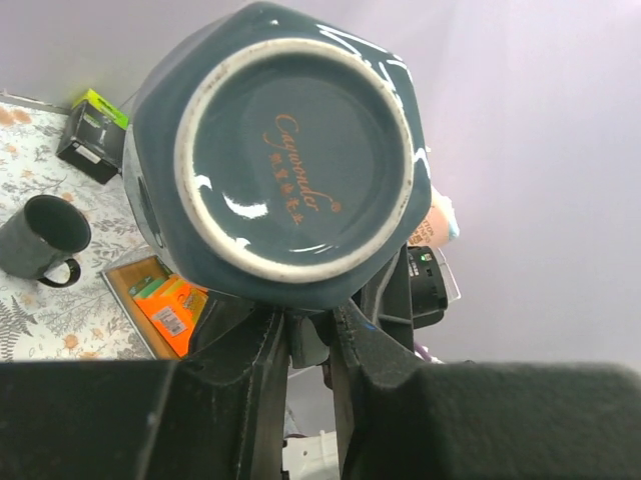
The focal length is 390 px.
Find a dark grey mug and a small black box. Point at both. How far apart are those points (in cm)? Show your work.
Dark grey mug: at (32, 250), depth ≈ 49.5 cm
Small black box: at (92, 142), depth ≈ 72.2 cm
Offset in the image plane ≈ 20.3 cm
Depth offset = 72.2 - 49.5 = 22.7 cm
Total distance = √(offset in the image plane² + depth offset²) = √(20.3² + 22.7²) = 30.5 cm
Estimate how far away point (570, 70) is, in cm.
65.0
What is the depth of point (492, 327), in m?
0.74
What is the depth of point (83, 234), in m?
0.56
